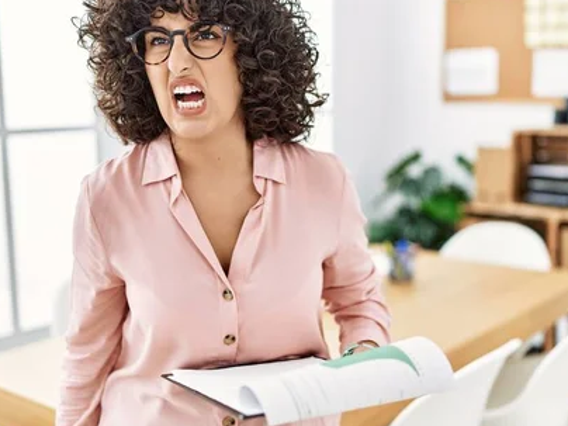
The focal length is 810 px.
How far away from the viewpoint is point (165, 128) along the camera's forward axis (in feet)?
3.91

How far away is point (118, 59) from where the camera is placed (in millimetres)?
1148

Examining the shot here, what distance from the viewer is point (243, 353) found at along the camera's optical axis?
1103 mm

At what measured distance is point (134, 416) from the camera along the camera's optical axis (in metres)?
1.12

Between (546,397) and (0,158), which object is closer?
(546,397)

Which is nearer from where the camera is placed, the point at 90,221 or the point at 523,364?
the point at 90,221

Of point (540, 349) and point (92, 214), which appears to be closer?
point (92, 214)

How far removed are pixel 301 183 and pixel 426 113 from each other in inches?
134

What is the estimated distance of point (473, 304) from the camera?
2358 millimetres

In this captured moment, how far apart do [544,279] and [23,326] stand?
1835 millimetres

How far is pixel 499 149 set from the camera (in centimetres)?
383

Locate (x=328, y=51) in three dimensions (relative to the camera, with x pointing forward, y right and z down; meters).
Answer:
(4.23, 0.23, -0.85)

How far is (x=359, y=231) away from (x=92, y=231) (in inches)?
15.3

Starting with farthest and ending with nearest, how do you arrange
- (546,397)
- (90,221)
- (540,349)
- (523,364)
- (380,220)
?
(380,220) → (540,349) → (523,364) → (546,397) → (90,221)

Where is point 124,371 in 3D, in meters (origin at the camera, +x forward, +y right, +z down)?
(1.12, -0.22, 0.22)

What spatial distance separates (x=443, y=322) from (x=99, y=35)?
4.46ft

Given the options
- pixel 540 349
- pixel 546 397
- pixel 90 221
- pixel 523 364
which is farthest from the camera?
pixel 540 349

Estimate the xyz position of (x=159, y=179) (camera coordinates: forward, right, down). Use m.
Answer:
(1.11, -0.17, -0.05)

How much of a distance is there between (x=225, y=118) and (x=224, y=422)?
41 cm

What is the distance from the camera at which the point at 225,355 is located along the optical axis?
3.59 ft

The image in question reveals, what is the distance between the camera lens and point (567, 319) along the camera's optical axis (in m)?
3.81

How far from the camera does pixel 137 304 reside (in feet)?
3.56

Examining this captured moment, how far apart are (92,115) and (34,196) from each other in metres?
0.39
